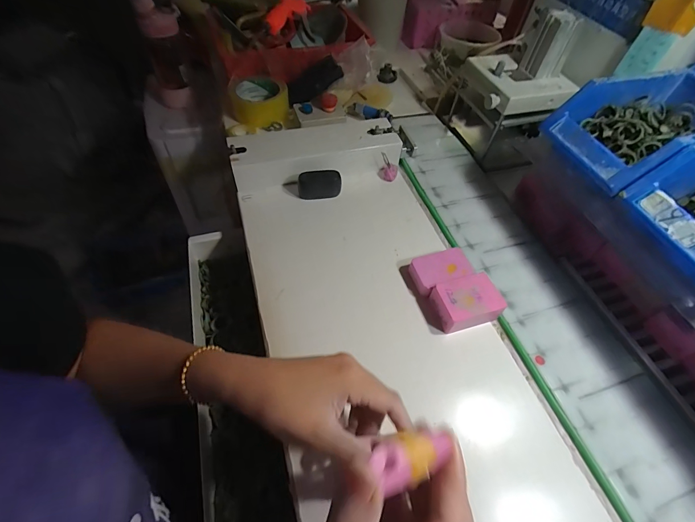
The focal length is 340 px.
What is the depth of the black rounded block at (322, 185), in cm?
50.4
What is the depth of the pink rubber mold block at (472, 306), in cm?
38.4
